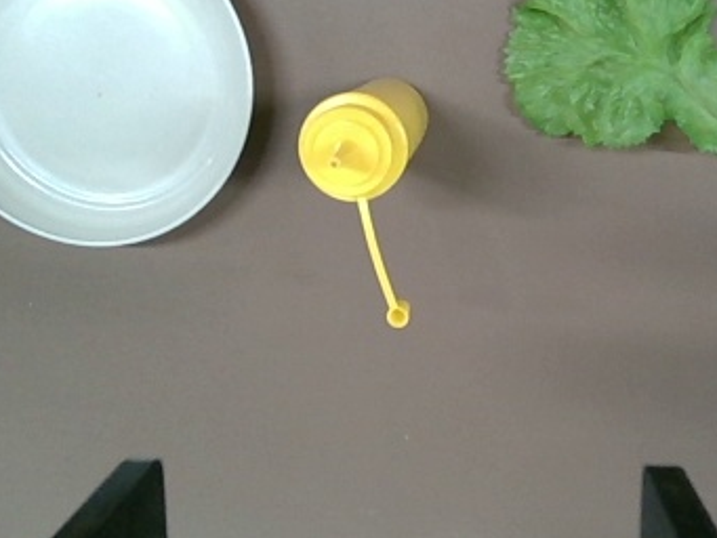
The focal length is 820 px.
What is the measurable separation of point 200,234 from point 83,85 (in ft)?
0.373

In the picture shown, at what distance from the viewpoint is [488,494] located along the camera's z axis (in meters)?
0.547

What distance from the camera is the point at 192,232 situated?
0.527 metres

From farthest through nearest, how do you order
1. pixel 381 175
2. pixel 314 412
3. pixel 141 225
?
1. pixel 314 412
2. pixel 141 225
3. pixel 381 175

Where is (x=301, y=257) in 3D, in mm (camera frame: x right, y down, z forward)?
(-34, -8, 520)

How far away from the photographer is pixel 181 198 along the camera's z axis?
0.500 m

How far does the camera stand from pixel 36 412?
0.582 meters

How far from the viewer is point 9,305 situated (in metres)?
0.563

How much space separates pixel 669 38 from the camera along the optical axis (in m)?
0.430

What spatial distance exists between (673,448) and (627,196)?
0.170m

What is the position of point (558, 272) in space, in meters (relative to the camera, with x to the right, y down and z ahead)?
(0.124, 0.002, 0.495)

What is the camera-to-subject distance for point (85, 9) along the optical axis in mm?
491

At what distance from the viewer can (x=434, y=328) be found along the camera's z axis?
519 mm

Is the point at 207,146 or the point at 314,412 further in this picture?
the point at 314,412

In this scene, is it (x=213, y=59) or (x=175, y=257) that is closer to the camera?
(x=213, y=59)

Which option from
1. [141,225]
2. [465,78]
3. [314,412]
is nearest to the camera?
[465,78]

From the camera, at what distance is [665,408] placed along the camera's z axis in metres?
0.510

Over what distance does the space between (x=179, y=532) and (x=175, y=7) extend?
1.151 ft

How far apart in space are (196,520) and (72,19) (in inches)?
13.25

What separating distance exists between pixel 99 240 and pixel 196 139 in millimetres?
84

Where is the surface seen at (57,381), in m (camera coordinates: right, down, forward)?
(-0.196, 0.072, 0.573)

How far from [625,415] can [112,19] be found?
0.399 m

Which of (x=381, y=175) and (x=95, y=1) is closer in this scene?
(x=381, y=175)
